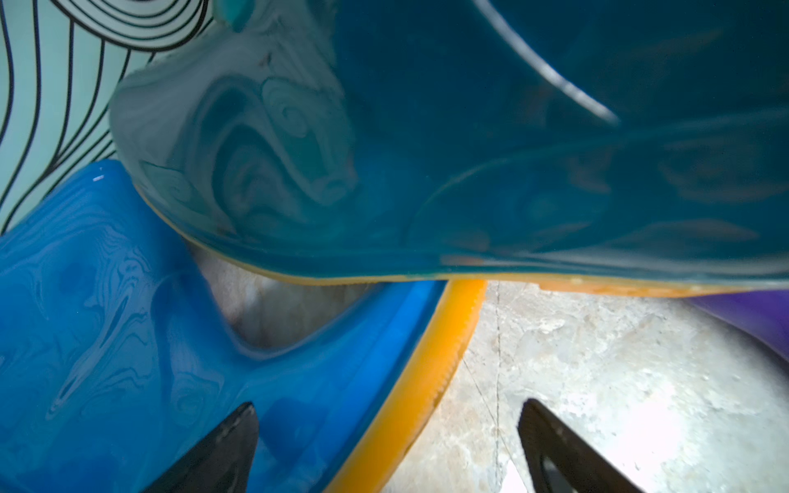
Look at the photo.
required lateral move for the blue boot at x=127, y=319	Left.
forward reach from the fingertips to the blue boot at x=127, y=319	0.060m.
